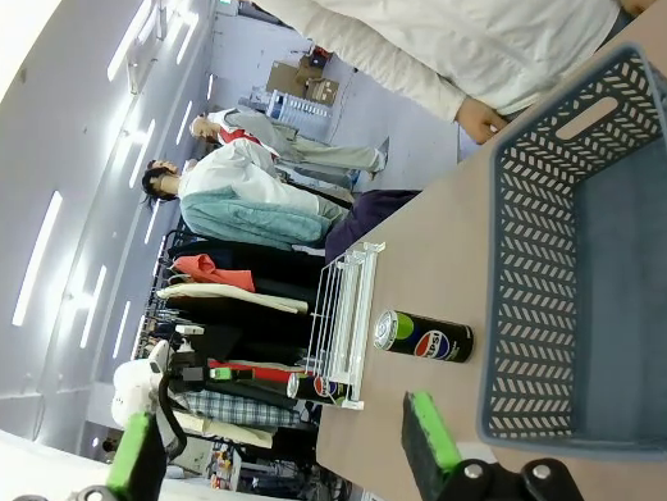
How wide is the black can, for grasping purposes? (Unit: millimeters) A rough figure will do.
Around 54 millimeters.

When you look at this picture and think about how far things are from the camera, which would you say is nearer, the brown table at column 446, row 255 or the grey lattice basket?
The grey lattice basket.

Looking at this photo, what's the depth of the white dispenser? (Unit: millimeters) A rough figure will do.
Around 1165 millimeters.

